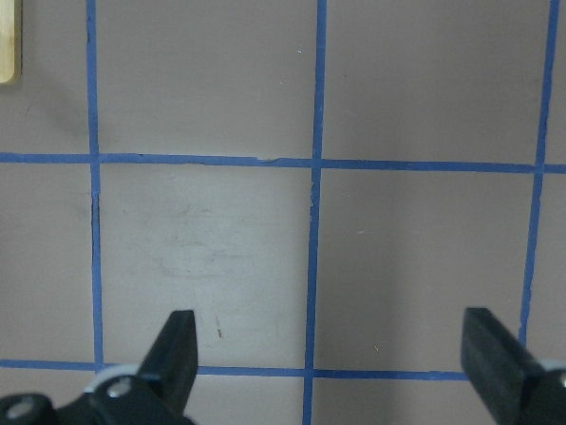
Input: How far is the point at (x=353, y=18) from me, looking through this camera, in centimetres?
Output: Looks like 46.2 cm.
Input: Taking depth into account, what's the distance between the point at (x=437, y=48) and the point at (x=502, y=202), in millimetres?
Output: I get 181 mm.
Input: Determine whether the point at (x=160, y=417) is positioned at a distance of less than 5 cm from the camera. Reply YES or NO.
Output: NO
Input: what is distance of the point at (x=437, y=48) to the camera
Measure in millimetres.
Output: Somewhere near 462 mm.
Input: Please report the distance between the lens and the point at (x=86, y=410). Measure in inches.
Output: Estimated at 4.0 in.
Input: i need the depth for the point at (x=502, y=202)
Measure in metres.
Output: Roughly 0.474 m from the viewpoint.
